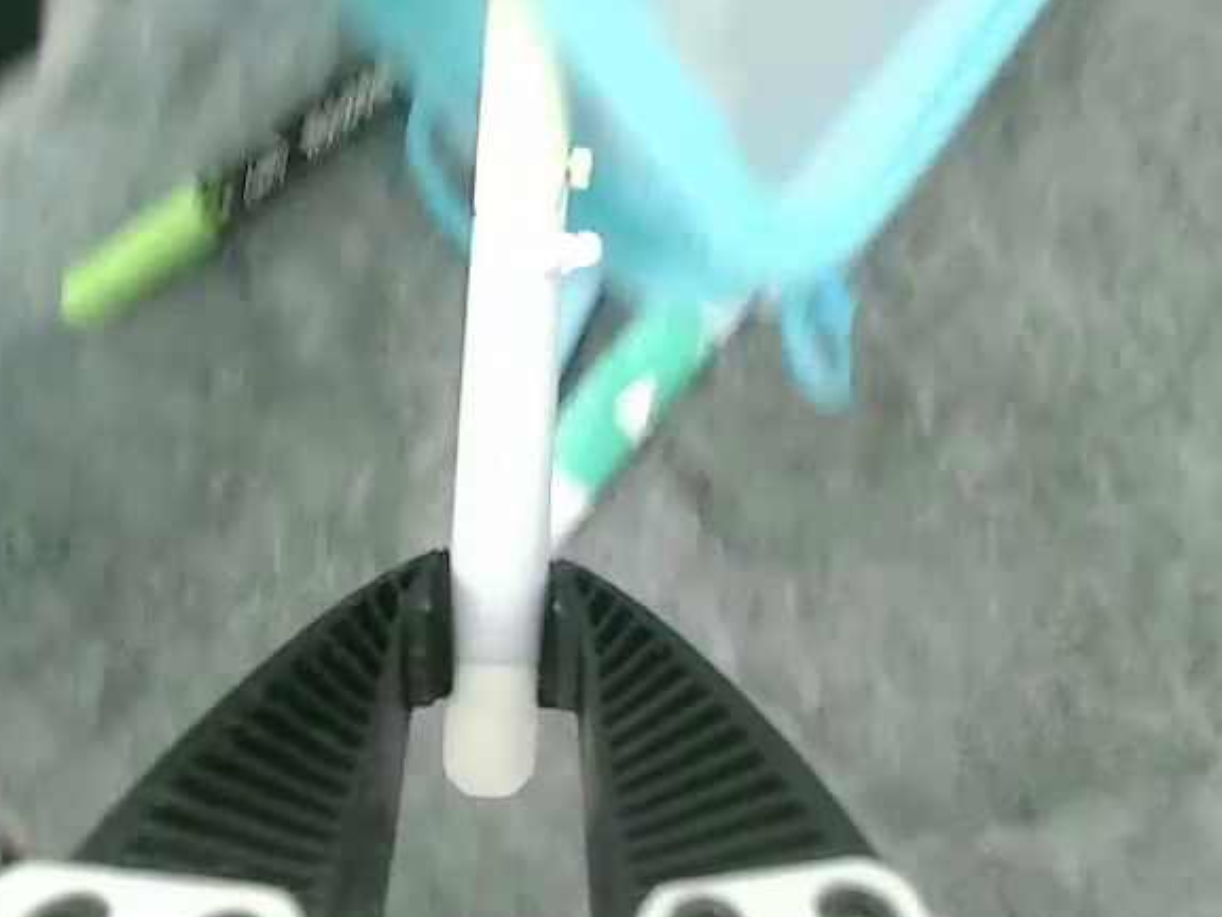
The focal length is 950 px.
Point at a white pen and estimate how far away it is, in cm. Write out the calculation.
Pixel: (502, 394)
Edge pixels: (498, 796), (549, 37)
Apparent size = √((549 − 498)² + (796 − 37)²) = 761 px
Real size ≈ 10.0 cm
Depth = focal length × real size / apparent size = 950 × 10.0 / 761 = 12.5 cm
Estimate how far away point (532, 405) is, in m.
0.125
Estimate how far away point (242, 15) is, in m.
0.220
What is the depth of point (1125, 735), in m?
0.258
